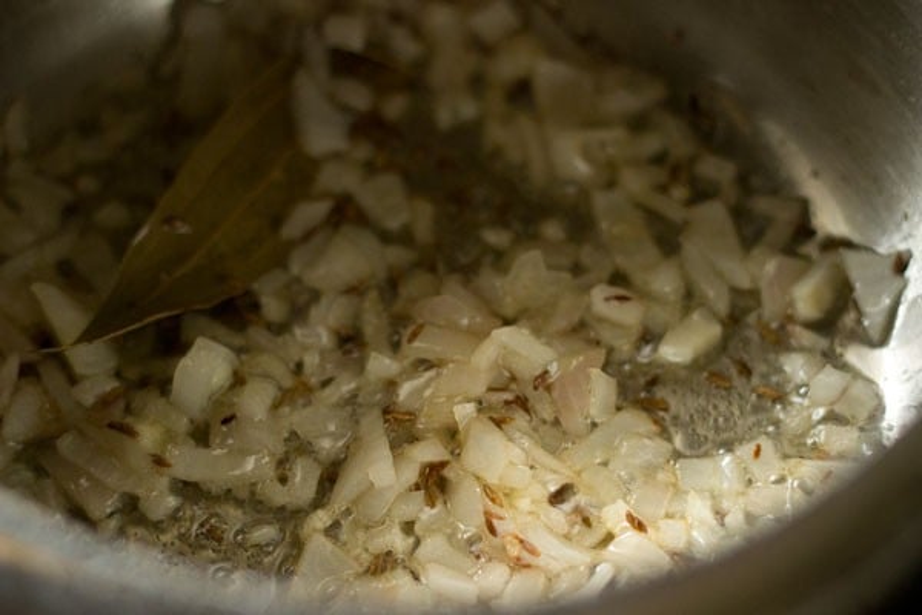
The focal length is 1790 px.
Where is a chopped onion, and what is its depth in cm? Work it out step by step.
Pixel: (873, 289)
Opposite edges: (864, 251), (884, 340)
Size in the image = √((884 − 864)² + (340 − 251)²) = 91 px
Real size ≈ 1.5 cm
Distance from the camera = focal length × real size ÷ size in the image = 1790 × 1.5 ÷ 91 = 29.5 cm
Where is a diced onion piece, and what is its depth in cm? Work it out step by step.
Pixel: (217, 465)
Opposite edges: (169, 462), (271, 469)
Size in the image = √((271 − 169)² + (469 − 462)²) = 102 px
Real size ≈ 1.6 cm
Distance from the camera = focal length × real size ÷ size in the image = 1790 × 1.6 ÷ 102 = 28.1 cm
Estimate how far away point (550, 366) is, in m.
0.287
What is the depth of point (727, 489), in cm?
27.8
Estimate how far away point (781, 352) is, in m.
0.295
